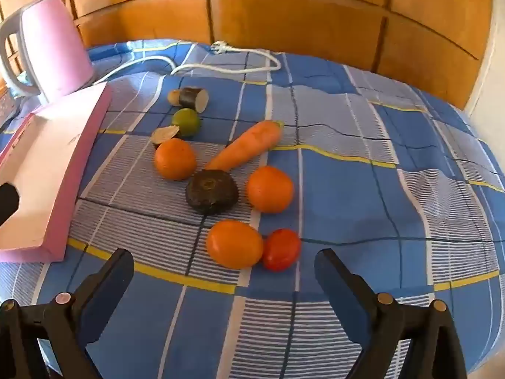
(1) Listing the red tomato seen at (283, 244) and the pink electric kettle by position from left to right, someone accidentally reversed the order. Which ended up first, the red tomato seen at (283, 244) or the pink electric kettle?
Solution: the red tomato
(2) In the camera's view, which way would the carrot need to slide to line up with the pink electric kettle: right or left?
Solution: left
(3) In a NumPy image array indexed as img[row, col] with row 0 at the top, is the row index of the carrot smaller than that of the pink electric kettle?
Solution: no
(4) A shout from the camera bounces off each object. Which of the dark round fruit seen at (211, 190) or the pink electric kettle sends its echo back slower?
Solution: the pink electric kettle
(5) Using screen coordinates where y increases downward, is the dy needed to move a cursor from the dark round fruit seen at (211, 190) to the pink electric kettle positive or negative?
Solution: negative
(6) To stretch a string straight from the camera to one object, which needs the longer string, the dark round fruit seen at (211, 190) or the pink electric kettle?
Solution: the pink electric kettle
